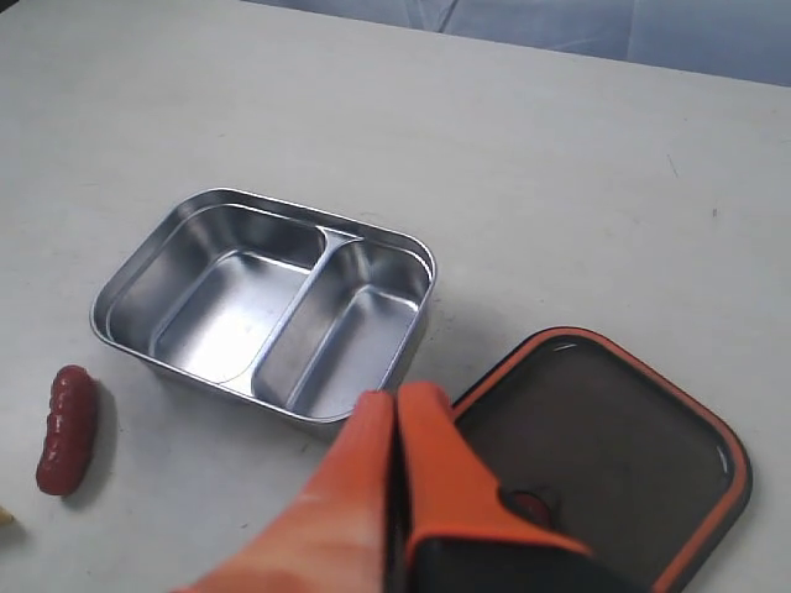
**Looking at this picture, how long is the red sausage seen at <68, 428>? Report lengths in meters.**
0.088 meters

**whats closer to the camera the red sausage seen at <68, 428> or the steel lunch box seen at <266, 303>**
the red sausage

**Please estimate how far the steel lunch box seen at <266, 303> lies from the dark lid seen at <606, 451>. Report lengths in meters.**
0.263 meters

